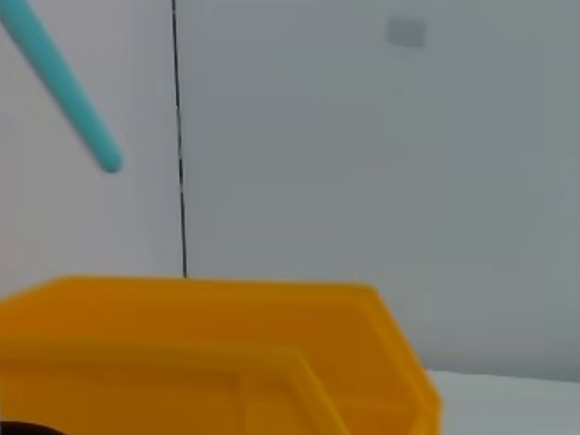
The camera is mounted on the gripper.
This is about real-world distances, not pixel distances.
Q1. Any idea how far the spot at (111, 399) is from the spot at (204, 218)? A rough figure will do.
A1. About 47 centimetres.

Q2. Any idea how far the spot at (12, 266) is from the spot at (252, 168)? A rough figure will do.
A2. About 26 centimetres.

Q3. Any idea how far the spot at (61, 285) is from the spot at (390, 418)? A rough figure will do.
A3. About 19 centimetres.

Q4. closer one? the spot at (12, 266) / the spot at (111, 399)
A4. The spot at (111, 399).

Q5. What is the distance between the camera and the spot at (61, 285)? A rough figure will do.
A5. About 57 centimetres.

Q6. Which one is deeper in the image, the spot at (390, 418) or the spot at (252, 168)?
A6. The spot at (252, 168).

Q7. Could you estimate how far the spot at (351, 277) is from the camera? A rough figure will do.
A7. About 86 centimetres.

